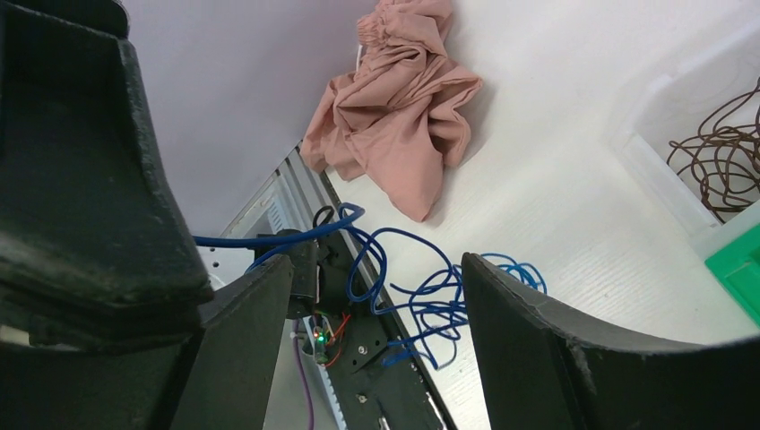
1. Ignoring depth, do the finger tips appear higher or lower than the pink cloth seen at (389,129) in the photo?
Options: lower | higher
lower
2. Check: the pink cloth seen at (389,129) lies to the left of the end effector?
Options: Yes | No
No
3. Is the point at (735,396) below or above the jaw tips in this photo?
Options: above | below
below
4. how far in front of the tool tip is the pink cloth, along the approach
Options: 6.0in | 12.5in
12.5in
